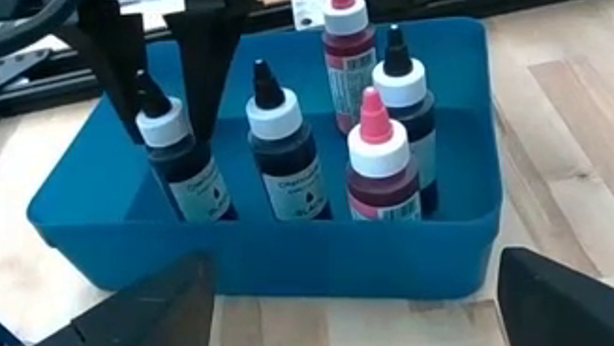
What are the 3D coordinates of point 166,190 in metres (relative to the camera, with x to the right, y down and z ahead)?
(-0.079, 0.010, 0.342)

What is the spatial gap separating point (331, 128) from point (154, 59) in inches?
5.64

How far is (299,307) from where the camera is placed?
33.6cm

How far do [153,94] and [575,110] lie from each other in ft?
0.92

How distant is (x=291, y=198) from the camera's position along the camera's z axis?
33.2cm

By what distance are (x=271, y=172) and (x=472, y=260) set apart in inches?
4.38

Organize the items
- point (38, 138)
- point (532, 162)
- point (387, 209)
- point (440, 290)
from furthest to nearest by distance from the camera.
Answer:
point (38, 138) > point (532, 162) > point (440, 290) > point (387, 209)

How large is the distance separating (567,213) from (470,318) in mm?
93

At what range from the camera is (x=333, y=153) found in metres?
0.42

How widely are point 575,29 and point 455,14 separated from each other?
9.7 cm

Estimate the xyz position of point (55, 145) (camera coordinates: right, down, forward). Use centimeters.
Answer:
(-20.7, -2.3, 49.9)

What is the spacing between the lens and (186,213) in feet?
1.14

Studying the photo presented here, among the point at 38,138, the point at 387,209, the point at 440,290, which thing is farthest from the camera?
the point at 38,138

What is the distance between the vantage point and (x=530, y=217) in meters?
0.35

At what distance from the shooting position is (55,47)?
601 mm

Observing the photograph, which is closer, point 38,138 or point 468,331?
point 468,331

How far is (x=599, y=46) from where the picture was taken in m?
0.46

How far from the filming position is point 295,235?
29.6 centimetres

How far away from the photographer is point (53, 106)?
0.54 meters

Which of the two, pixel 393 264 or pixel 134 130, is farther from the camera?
pixel 134 130

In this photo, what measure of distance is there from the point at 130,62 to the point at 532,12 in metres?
0.35

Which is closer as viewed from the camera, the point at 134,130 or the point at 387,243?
the point at 387,243

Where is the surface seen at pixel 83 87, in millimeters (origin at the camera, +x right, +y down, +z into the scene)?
(-197, -76, 534)
